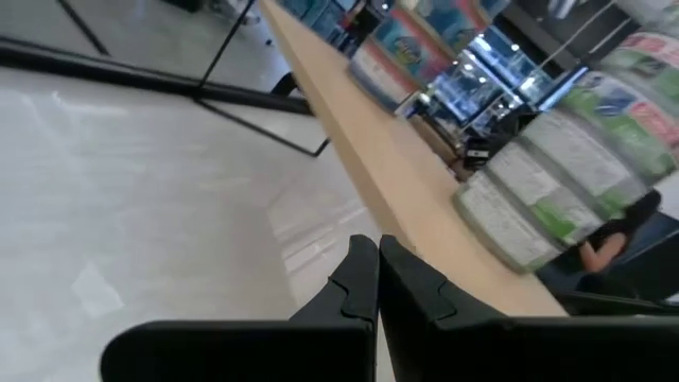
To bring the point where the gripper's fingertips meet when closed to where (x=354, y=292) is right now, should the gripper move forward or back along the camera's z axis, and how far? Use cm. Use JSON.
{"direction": "back", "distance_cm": 4.2}

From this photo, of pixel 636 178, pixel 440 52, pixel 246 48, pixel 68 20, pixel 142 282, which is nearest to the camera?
pixel 636 178

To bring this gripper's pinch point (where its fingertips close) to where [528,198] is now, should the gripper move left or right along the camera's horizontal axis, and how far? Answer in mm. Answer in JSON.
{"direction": "right", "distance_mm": 113}

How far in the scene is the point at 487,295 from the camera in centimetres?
18.3

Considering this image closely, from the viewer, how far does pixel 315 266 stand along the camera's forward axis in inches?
15.27

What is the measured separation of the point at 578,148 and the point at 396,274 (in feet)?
0.634

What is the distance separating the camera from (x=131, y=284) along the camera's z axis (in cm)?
23.6

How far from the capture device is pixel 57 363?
0.597 ft

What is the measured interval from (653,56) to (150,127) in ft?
1.376

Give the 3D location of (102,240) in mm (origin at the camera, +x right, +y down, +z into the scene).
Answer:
(-173, 33, 245)

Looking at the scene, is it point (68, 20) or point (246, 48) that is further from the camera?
point (246, 48)

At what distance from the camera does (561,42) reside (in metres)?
3.779

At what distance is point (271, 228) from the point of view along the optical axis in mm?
382

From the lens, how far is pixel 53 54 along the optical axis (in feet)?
1.054

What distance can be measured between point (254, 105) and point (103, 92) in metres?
0.230

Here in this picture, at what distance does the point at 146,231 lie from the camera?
0.275m

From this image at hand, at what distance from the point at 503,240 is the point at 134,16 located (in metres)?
2.548

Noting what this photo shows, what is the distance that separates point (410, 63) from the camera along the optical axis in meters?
0.330

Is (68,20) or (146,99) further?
(68,20)

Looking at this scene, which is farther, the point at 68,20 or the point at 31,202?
the point at 68,20

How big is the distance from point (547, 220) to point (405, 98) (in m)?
0.185

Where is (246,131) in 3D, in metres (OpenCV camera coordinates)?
(-0.139, -0.092, 0.499)

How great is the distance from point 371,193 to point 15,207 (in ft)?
0.767

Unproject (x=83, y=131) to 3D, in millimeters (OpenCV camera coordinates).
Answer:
(-229, -56, 300)

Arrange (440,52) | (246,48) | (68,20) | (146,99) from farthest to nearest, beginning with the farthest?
(246,48) > (68,20) > (146,99) > (440,52)

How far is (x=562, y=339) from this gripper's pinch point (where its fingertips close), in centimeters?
7.6

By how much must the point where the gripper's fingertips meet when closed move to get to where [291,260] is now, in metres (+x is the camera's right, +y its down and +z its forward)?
(-0.065, 0.052, 0.258)
